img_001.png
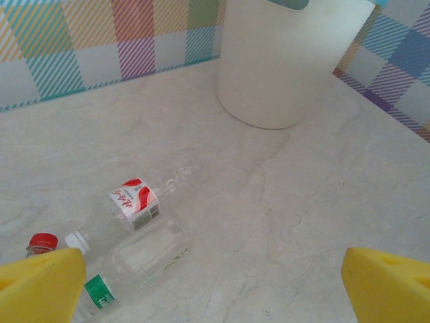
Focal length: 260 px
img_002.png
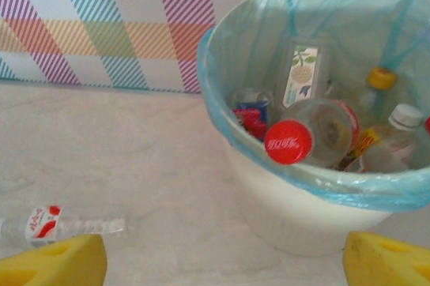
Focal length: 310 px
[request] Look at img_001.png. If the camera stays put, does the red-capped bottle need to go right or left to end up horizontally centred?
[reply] Right
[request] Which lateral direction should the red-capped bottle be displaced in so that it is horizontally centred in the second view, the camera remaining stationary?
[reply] Left
